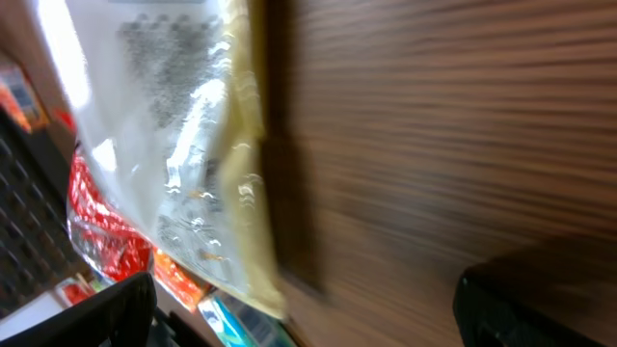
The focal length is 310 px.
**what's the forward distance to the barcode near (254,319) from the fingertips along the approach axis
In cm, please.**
about 7.3 cm

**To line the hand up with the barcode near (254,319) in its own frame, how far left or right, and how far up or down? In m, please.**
left by 0.034 m; down by 0.100 m

